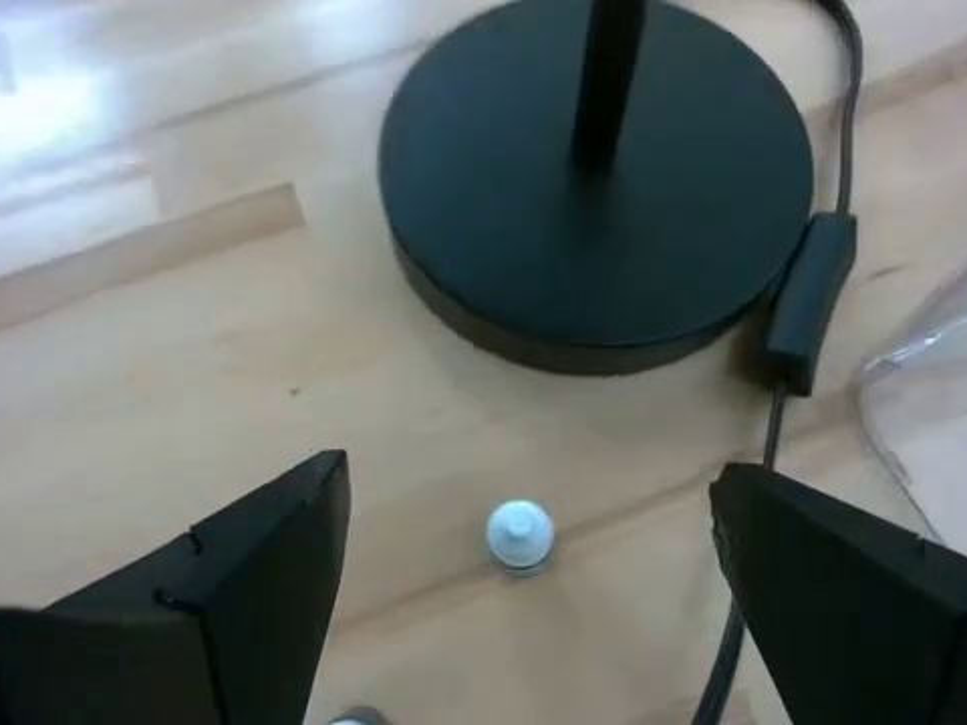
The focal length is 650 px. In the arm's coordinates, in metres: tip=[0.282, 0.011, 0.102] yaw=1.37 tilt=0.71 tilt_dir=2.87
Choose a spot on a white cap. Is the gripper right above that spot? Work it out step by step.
White cap: at (520, 526)
Going straight down, the gripper lands at: (499, 534)
Offset right in the image ≈ 0.006 m
Offset up in the image ≈ 0.002 m
Image right, in the arm's axes = (cos(yaw), sin(yaw)) = (cos(1.37), sin(1.37)) = (0.199, 0.980)
Image up, in the arm's axes = (-sin(yaw), cos(yaw)) = (-0.980, 0.199)
Move = offset right × image right + offset up × image up = 0.006 × (0.199, 0.980) + 0.002 × (-0.980, 0.199) = (-0.001, 0.006) m
Target = tip + move = (0.282, 0.011) + (-0.001, 0.006) = (0.281, 0.017) m
Length of the move = √((-0.001)² + 0.006²) = 0.006 m
Lined up (within 0.02 m)? 0.006 < 0.02, so yes
